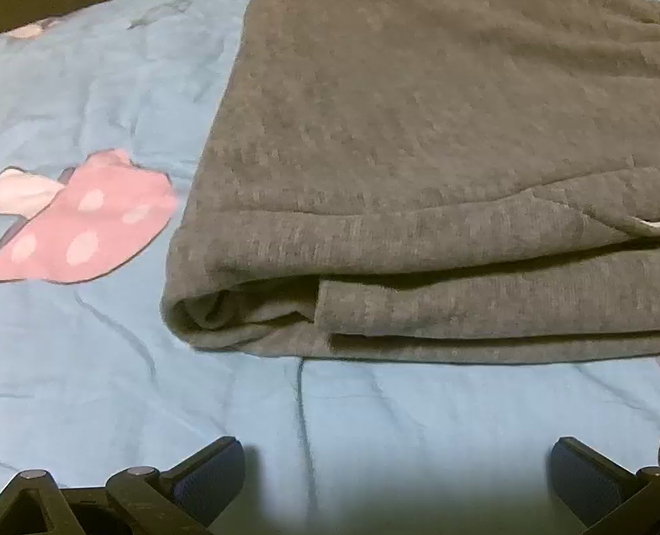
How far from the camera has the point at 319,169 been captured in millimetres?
193

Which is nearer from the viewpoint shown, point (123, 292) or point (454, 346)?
point (454, 346)

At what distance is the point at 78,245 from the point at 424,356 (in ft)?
0.604

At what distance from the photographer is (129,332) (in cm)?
20.3

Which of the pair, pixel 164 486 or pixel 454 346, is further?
pixel 454 346

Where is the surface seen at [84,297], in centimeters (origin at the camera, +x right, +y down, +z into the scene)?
(-11.8, 1.1, 21.6)

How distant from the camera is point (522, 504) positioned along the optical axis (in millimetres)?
144

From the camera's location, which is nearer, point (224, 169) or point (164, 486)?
point (164, 486)

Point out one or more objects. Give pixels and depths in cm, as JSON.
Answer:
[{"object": "pink mushroom", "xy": [76, 223], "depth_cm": 24.7}]

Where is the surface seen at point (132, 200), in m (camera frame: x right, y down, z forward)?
(-0.109, -0.039, 0.255)

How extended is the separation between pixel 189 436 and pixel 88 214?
146 mm

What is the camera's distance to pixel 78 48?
0.399 metres

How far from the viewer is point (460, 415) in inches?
6.59

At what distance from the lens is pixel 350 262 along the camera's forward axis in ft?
0.535

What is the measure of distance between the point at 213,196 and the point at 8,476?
0.474 ft

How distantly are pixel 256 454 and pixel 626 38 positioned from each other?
0.937 ft

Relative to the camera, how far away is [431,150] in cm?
19.7

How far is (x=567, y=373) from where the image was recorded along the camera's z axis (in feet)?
0.568
